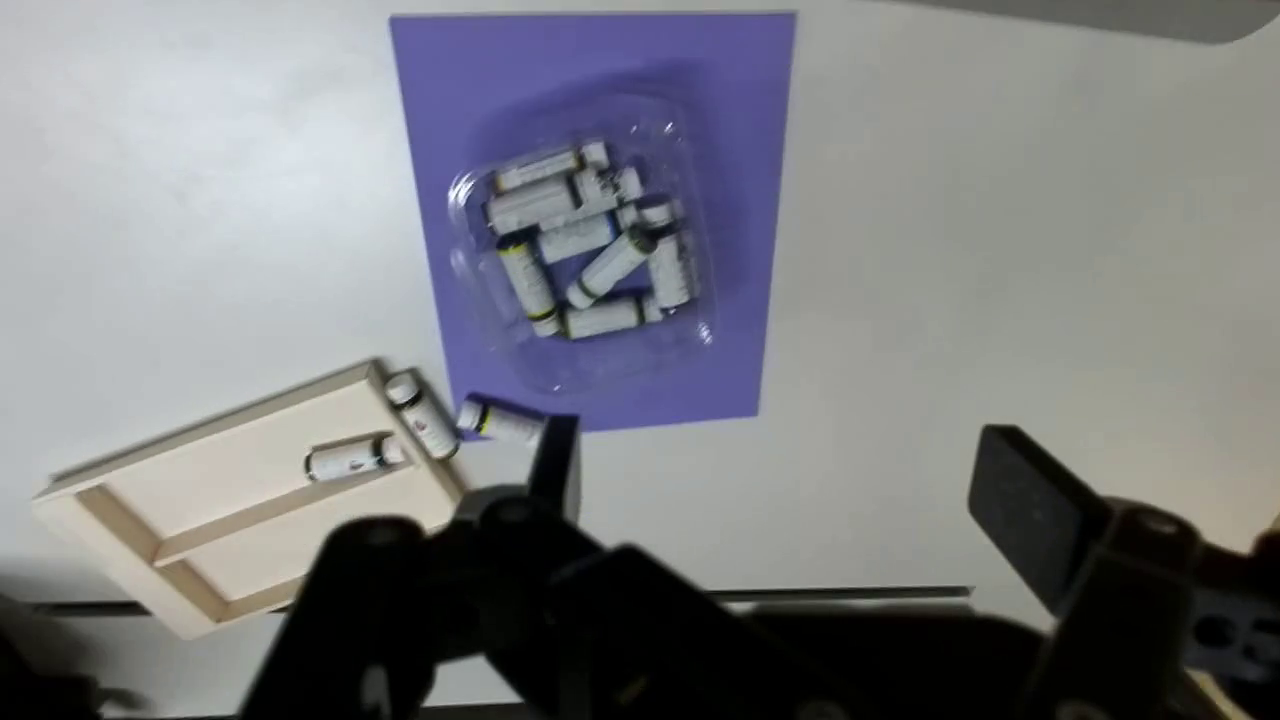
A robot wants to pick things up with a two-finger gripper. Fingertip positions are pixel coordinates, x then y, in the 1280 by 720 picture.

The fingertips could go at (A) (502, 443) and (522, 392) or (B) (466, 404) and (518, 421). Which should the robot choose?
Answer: A

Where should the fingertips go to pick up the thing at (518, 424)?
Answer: [[450, 405], [538, 421]]

